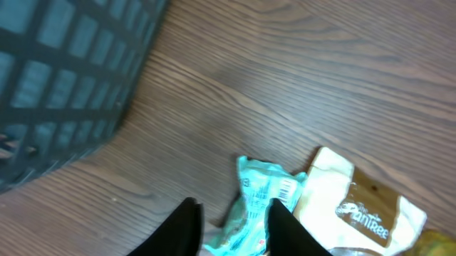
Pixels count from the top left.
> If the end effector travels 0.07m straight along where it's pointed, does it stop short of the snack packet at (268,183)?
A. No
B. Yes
B
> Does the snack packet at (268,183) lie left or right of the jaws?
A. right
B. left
A
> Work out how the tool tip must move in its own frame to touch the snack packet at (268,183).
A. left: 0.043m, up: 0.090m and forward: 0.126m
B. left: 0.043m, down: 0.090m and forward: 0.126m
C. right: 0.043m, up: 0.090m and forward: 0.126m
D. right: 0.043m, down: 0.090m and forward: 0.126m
D
